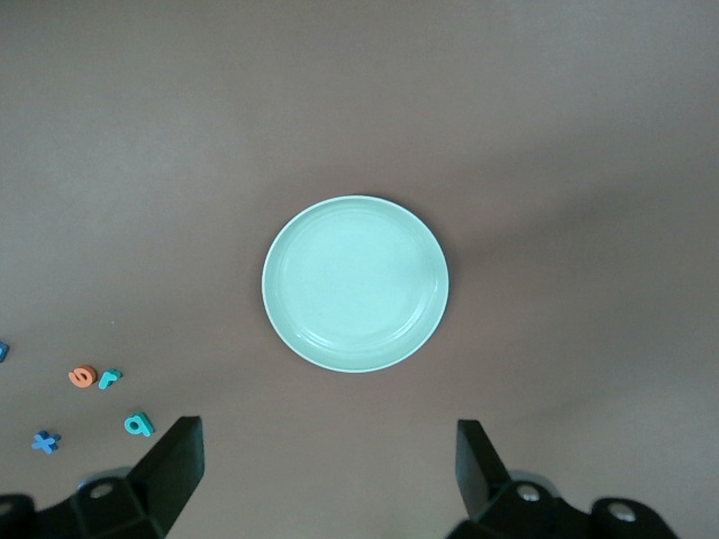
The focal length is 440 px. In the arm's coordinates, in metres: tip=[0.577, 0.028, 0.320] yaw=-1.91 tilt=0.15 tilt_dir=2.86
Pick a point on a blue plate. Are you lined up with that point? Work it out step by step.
Blue plate: pixel (355, 277)
Where the gripper would land: (346, 250)
Offset right in the picture ≈ 0.009 m
Offset up in the picture ≈ -0.032 m
Picture right, in the arm's axes = (cos(yaw), sin(yaw)) = (cos(-1.91), sin(-1.91)) = (-0.333, -0.943)
Picture up, in the arm's axes = (-sin(yaw), cos(yaw)) = (0.943, -0.333)
Move = offset right × picture right + offset up × picture up = 0.009 × (-0.333, -0.943) + (-0.032) × (0.943, -0.333) = (-0.033, 0.002) m
Target = tip + move = (0.577, 0.028) + (-0.033, 0.002) = (0.544, 0.030) m
Length of the move = √((-0.033)² + 0.002²) = 0.033 m
Lined up (within 0.02 m)? 0.033 ≥ 0.02, so no
